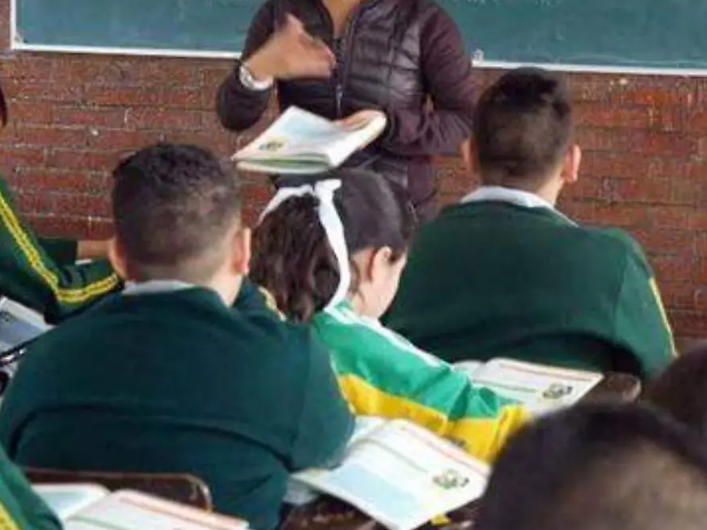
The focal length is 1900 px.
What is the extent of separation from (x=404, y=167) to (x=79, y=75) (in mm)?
2339

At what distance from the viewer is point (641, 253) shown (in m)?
3.32

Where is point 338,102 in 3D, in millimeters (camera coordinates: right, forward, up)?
(-34, 4221, 362)

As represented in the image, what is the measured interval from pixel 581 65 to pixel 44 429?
3.44 metres

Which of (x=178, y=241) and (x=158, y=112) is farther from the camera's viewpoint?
(x=158, y=112)

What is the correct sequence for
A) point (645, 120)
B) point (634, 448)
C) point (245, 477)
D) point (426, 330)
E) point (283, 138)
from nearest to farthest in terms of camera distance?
point (634, 448)
point (245, 477)
point (426, 330)
point (283, 138)
point (645, 120)

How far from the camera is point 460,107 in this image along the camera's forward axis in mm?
4309

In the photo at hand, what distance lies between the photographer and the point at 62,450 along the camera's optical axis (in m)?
2.51

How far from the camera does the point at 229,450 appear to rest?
2.43 metres

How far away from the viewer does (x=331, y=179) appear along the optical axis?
3040 mm

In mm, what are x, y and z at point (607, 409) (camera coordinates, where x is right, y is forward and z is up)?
(158, 1193, -90)

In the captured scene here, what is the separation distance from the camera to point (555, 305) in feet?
10.6

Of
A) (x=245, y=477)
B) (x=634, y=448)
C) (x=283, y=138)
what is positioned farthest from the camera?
(x=283, y=138)

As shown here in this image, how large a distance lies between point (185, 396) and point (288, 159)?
1.41 metres

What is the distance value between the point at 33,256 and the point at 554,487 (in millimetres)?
3308

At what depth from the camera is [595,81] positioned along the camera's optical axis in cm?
568

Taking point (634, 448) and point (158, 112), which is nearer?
point (634, 448)

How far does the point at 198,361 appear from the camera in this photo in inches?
95.7

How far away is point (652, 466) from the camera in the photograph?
1.14 meters

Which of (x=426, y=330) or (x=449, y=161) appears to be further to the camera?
(x=449, y=161)

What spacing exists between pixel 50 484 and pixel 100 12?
4104 millimetres

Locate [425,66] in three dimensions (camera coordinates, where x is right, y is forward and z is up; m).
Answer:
(0.16, 4.26, 0.44)

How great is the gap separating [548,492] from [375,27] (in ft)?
10.4
